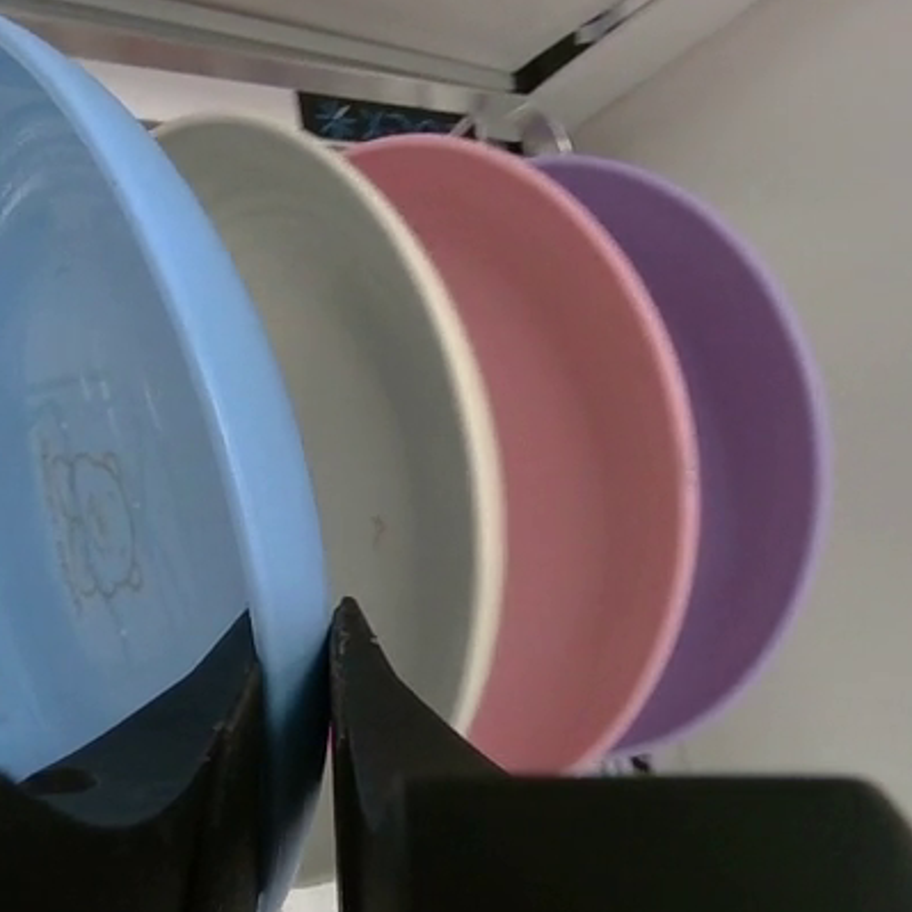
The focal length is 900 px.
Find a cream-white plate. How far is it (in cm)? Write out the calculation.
Location: (369, 341)
Endpoints: (267, 123), (486, 683)
Apparent span = √((486 - 267)² + (683 - 123)²) = 601 px
Physical span ≈ 13.1 cm
Distance = focal length × physical span / apparent span = 900 × 13.1 / 601 = 19.6 cm
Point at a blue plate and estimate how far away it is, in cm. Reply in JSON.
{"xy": [49, 300], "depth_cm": 18.3}
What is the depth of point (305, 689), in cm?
11.9
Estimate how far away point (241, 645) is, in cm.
11.9
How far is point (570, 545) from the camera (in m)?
0.242
